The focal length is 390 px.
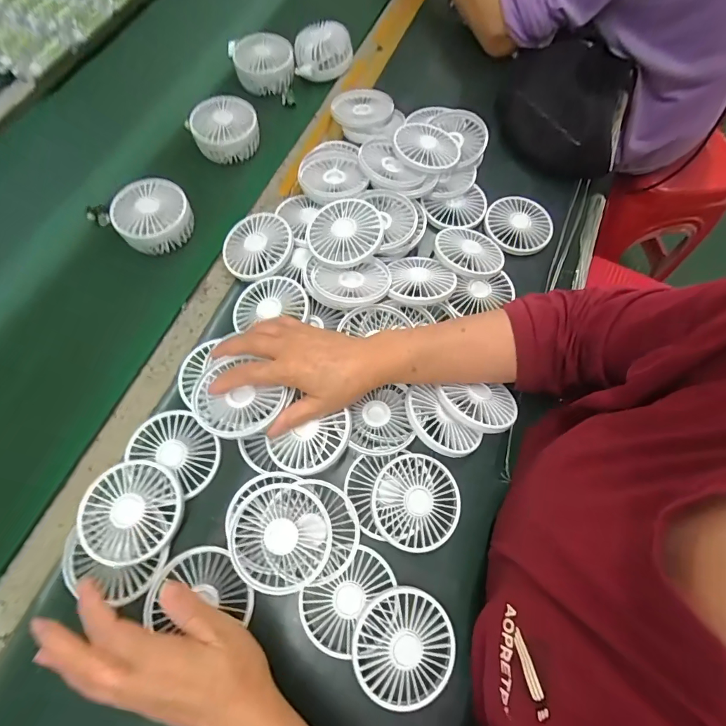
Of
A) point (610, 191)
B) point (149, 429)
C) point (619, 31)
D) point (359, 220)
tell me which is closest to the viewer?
point (149, 429)

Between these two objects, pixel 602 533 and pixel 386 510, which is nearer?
pixel 602 533

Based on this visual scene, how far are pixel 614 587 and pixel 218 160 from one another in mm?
625

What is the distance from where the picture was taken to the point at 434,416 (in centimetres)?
38.4

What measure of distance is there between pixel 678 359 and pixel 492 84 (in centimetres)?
56.9

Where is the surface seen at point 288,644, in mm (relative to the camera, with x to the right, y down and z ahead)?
(-66, 247, 342)

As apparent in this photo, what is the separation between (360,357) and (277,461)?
13.0 centimetres

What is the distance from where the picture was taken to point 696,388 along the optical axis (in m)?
0.227

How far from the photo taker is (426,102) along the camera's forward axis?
65.6 centimetres

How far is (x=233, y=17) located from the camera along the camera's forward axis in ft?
2.895

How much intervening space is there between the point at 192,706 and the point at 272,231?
437mm

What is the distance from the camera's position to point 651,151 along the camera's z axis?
767 mm

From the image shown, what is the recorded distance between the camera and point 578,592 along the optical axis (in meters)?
0.212

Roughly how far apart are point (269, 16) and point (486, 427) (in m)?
1.092

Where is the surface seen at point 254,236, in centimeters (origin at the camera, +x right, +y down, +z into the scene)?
(-12.9, -15.0, 46.3)

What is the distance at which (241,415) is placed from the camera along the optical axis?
1.196ft

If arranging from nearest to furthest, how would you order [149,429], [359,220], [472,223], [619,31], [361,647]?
[361,647]
[149,429]
[359,220]
[472,223]
[619,31]

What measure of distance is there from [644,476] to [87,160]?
0.900 metres

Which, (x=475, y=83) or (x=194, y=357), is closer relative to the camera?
(x=194, y=357)

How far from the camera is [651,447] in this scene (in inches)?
9.02

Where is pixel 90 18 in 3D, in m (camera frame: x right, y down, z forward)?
(-0.481, -0.608, 0.688)

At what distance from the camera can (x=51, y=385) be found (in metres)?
0.644

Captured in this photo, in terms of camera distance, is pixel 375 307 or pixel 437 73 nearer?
pixel 375 307
